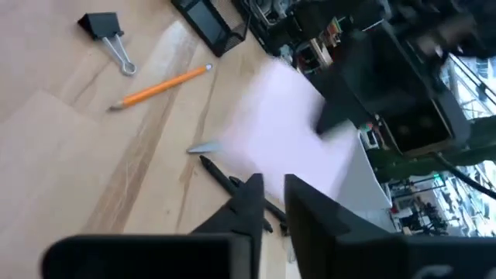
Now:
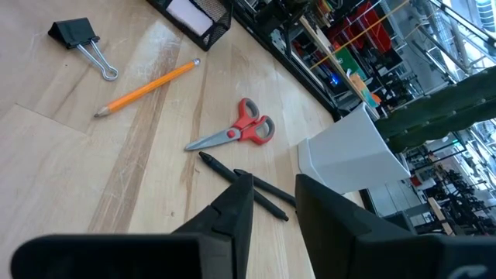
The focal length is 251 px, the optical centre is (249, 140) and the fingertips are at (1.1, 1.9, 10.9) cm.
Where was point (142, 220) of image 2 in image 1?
[141, 215]
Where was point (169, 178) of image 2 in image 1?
[169, 177]
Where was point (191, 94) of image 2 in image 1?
[199, 98]
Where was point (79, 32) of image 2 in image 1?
[107, 25]
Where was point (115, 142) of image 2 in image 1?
[125, 135]
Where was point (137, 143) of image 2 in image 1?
[145, 140]
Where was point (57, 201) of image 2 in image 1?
[67, 185]
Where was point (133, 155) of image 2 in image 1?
[139, 150]
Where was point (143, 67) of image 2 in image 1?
[159, 66]
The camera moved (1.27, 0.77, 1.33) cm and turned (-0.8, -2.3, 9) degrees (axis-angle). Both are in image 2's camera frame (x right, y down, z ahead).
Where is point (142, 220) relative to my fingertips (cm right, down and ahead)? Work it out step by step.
Same point in image 1: (141, 215)
Lens distortion: small
With the camera's turn undone = (141, 215) rotated by (0.8, 2.3, -9) degrees = (166, 225)
Parallax in x = 166 - 142 = 24 px
Pixels from centre = 166 - 249 = -83 px
Depth = (focal length * move right - pixels from centre * move ahead) / parallax = (251 * 1.27 - (-83) * 1.33) / 24 = (318.77 - (-110.39)) / 24 = 429.16 / 24 = 17.9 cm
Right of the camera = (x - centre x) * depth / focal length = (142 - 249) * 17.9 / 251 = -7.6 cm
Down from the camera = (y - centre y) * depth / focal length = (220 - 140) * 17.9 / 251 = 5.7 cm
From the fingertips = (right, down, depth) - fingertips = (-7.6, 5.7, 17.9) - (1.1, 1.9, 10.9) = (-8.7, 3.8, 7.0) cm
Is that point where the fingertips would close? no
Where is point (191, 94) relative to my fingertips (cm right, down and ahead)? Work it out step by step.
Same point in image 1: (199, 98)
Lens distortion: small
With the camera's turn undone = (199, 98) rotated by (0.8, 2.3, -9) degrees = (203, 102)
Parallax in x = 203 - 191 = 12 px
Pixels from centre = 203 - 249 = -46 px
Depth = (focal length * move right - pixels from centre * move ahead) / parallax = (251 * 1.27 - (-46) * 1.33) / 12 = (318.77 - (-61.18)) / 12 = 379.95 / 12 = 31.7 cm
Right of the camera = (x - centre x) * depth / focal length = (191 - 249) * 31.7 / 251 = -7.3 cm
Down from the camera = (y - centre y) * depth / focal length = (94 - 140) * 31.7 / 251 = -5.8 cm
From the fingertips = (right, down, depth) - fingertips = (-7.3, -5.8, 31.7) - (1.1, 1.9, 10.9) = (-8.4, -7.7, 20.8) cm
Is that point where the fingertips would close? no
